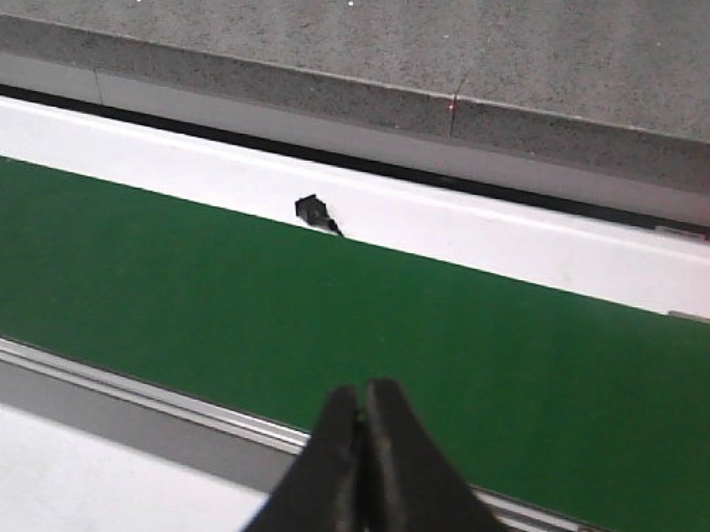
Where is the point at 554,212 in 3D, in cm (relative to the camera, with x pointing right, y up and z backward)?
(17.0, 4.6, -59.7)

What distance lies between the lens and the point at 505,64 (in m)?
0.594

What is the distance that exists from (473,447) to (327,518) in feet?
0.930

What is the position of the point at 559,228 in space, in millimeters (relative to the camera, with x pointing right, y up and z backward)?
(170, 31, -582)

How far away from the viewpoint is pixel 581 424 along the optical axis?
35.6cm

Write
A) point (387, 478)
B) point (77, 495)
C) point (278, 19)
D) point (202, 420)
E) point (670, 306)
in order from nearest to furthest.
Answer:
point (387, 478), point (202, 420), point (77, 495), point (670, 306), point (278, 19)

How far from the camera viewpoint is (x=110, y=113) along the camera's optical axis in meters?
0.709

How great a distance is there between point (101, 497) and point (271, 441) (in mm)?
112

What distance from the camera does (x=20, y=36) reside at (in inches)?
26.52

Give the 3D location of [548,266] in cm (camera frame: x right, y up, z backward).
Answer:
(15.1, 0.0, -54.6)

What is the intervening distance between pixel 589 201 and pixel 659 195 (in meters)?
0.054

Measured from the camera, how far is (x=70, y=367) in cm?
38.7

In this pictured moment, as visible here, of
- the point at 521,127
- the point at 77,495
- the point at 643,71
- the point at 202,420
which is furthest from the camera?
the point at 643,71

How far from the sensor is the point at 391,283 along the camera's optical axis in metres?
0.429

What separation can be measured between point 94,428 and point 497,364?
243 mm

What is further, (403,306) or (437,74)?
(437,74)

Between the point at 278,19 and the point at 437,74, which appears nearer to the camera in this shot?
the point at 437,74

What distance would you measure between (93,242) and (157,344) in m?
0.107

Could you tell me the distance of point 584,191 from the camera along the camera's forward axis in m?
0.587

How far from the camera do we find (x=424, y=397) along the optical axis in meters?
0.368

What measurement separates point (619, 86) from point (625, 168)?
0.076m

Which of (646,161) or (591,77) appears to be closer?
(646,161)

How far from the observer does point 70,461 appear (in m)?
0.416
